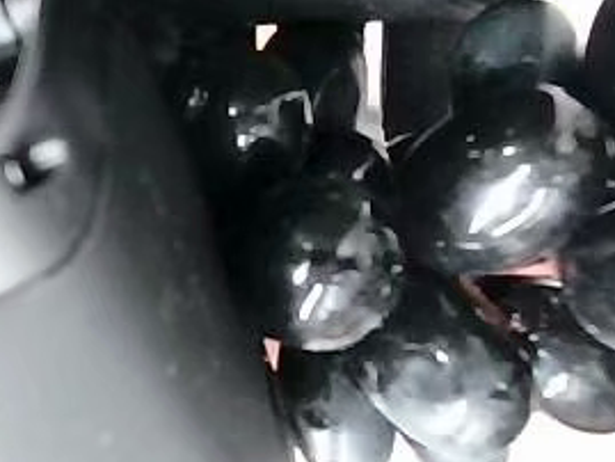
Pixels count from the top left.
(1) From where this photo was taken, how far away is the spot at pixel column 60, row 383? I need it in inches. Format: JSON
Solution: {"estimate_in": 2.5}
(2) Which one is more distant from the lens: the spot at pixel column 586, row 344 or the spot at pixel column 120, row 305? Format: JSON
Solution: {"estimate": "spot at pixel column 586, row 344"}
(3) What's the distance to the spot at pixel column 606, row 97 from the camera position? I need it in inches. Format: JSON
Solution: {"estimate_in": 3.5}
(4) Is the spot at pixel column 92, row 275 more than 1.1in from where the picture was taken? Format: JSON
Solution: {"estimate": true}
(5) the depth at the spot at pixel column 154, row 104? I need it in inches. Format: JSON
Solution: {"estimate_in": 2.8}
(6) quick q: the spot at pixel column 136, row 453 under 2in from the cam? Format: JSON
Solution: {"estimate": false}
